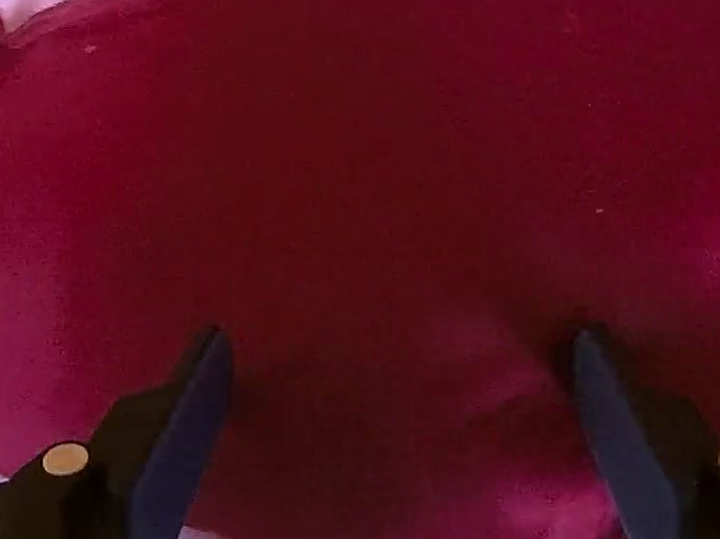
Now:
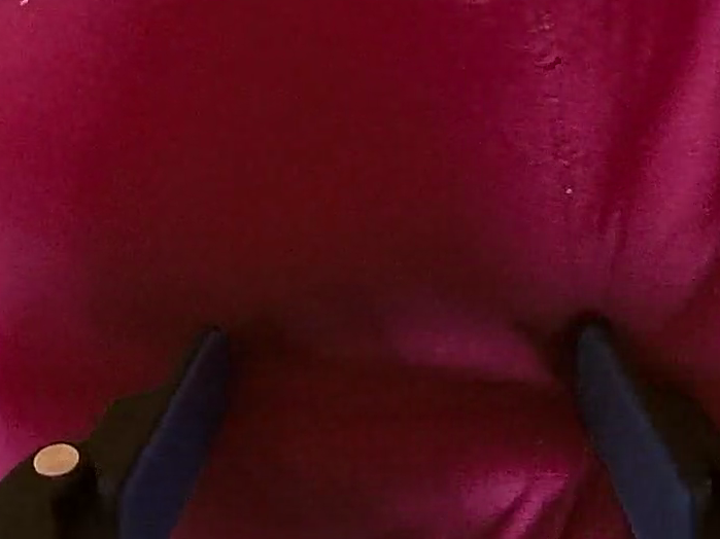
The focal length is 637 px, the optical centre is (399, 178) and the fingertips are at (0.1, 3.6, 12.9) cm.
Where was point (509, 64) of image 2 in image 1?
[541, 128]
